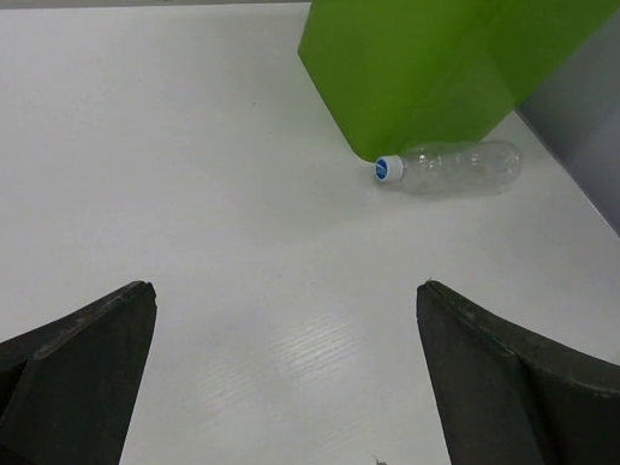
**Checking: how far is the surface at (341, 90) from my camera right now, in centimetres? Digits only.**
60.0

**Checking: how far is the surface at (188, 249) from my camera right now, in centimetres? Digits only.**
46.3

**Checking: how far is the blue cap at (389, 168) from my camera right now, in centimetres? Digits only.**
55.7

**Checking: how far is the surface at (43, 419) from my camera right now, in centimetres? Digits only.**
8.5

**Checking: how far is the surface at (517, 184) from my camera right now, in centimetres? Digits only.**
69.2

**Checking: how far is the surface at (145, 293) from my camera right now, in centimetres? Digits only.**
14.2

